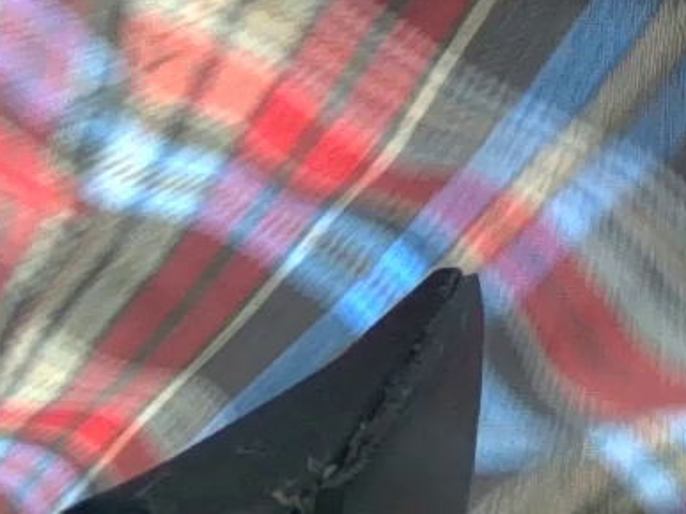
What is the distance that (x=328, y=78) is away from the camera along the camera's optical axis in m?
0.194

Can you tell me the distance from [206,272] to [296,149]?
0.129 feet

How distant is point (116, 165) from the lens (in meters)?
0.227

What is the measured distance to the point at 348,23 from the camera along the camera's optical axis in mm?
185

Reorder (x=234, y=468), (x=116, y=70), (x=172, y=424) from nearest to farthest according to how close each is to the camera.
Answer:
(x=234, y=468), (x=116, y=70), (x=172, y=424)

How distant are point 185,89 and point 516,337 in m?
0.075

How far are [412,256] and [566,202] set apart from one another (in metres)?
0.034

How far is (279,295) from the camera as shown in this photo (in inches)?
9.18

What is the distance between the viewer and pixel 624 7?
0.538ft

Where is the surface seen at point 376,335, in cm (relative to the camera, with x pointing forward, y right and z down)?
(12.2, 0.4, 0.8)

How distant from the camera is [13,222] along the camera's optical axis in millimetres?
249

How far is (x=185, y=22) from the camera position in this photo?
0.197 meters

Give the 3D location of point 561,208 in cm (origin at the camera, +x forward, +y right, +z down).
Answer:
(19.5, 3.8, -0.8)

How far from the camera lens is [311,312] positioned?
0.764 feet

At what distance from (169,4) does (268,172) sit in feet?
0.118

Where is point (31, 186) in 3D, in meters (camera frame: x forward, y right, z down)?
(0.241, -0.059, -0.014)

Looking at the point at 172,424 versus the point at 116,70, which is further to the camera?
the point at 172,424

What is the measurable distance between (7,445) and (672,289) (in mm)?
162

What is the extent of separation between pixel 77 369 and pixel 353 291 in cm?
7.3

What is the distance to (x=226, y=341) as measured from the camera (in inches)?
9.67

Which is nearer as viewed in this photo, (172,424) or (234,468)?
(234,468)

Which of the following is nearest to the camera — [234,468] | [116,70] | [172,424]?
[234,468]
